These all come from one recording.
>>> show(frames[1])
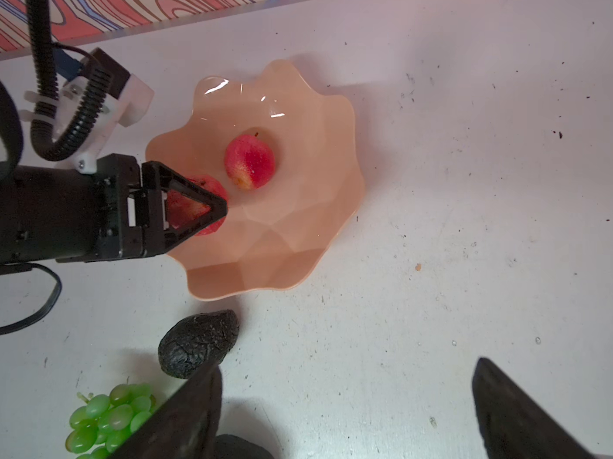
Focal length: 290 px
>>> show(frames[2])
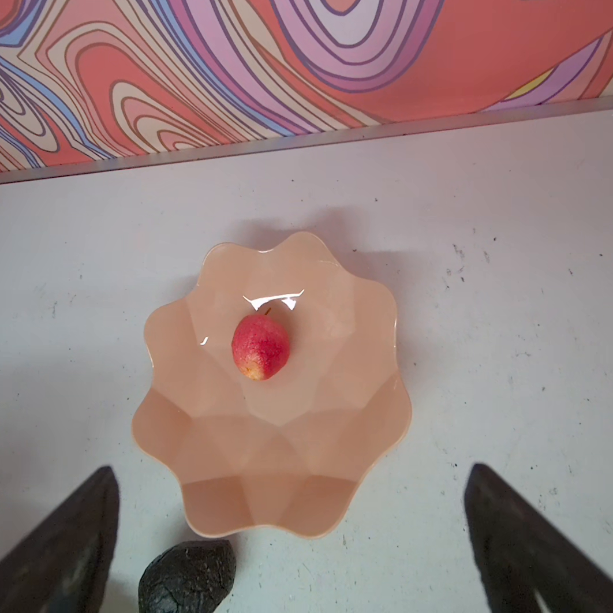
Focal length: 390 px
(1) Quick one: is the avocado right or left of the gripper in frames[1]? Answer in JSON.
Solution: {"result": "left"}
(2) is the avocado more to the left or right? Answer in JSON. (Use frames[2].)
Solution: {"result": "left"}
